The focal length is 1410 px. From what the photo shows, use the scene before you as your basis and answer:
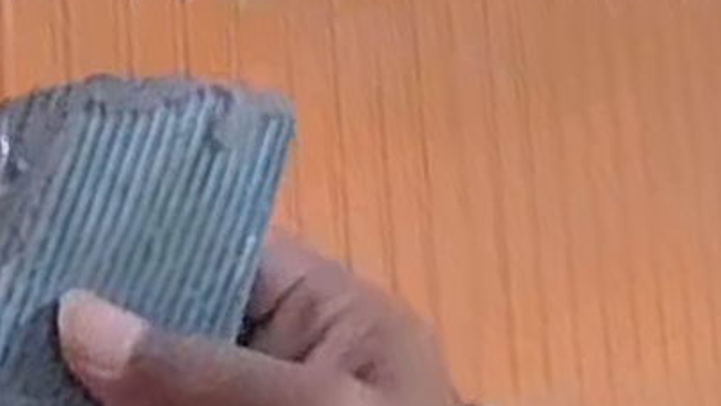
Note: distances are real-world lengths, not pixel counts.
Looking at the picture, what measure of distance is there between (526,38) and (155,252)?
14.81 inches

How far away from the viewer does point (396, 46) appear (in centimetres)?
57.4

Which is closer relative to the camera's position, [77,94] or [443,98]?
[77,94]

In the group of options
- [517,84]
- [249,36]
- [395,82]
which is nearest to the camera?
[249,36]

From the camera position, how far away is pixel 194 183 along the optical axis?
1.006ft

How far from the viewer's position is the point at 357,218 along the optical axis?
53.9 cm

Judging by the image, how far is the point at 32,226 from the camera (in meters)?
0.294

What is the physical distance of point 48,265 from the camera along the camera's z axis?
0.295 meters

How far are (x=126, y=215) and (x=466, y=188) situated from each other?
1.020 ft

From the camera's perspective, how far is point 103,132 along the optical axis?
0.300m

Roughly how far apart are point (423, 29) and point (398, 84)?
1.26 inches

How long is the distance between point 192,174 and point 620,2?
46.9 centimetres

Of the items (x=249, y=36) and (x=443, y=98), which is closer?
(x=249, y=36)

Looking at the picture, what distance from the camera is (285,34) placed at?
521mm

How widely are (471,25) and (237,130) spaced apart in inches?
12.53

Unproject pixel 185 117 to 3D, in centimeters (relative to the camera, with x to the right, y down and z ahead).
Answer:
(-3.8, -1.8, 30.5)

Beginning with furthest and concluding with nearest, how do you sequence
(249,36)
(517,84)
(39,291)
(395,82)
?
(517,84), (395,82), (249,36), (39,291)

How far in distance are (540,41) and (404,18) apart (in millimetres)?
105

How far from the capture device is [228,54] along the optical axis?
1.633ft

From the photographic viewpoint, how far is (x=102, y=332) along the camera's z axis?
28.7 centimetres

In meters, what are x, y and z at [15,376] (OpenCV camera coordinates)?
(-0.072, 0.036, 0.293)

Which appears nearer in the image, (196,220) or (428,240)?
(196,220)

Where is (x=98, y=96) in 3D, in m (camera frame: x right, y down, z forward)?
(-0.056, -0.023, 0.300)
